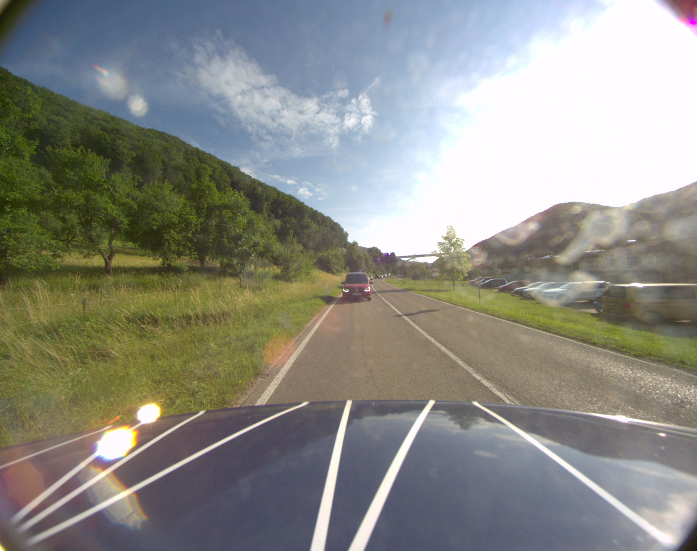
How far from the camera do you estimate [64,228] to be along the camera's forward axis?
80.2 ft

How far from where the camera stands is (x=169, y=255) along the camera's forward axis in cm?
1582

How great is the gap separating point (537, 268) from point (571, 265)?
47.4ft

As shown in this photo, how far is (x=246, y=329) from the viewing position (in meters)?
7.64

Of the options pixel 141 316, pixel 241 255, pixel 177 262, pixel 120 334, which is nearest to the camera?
pixel 120 334

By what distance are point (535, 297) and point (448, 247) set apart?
33.1 ft

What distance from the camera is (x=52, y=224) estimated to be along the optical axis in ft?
37.5

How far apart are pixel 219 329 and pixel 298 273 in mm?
18297

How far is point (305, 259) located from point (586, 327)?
24125mm

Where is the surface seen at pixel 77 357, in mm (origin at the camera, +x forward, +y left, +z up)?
(4927, 5488, -1598)

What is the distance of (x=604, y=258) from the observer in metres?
39.5

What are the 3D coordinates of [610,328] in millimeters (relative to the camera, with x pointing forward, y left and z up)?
(9971, -10608, -2050)

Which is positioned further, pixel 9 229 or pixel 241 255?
pixel 241 255

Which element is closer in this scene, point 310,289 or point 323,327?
point 323,327

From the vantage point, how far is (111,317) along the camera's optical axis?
711cm

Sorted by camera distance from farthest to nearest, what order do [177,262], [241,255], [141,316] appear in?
[177,262] > [241,255] > [141,316]

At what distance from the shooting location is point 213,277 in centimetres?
2004

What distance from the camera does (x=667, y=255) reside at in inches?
942

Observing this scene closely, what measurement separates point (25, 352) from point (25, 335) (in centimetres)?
61

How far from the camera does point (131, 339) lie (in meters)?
6.74

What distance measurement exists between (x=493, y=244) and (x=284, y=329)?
36.1 feet

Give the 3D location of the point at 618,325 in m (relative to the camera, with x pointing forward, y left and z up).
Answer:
(12.14, -13.34, -2.32)
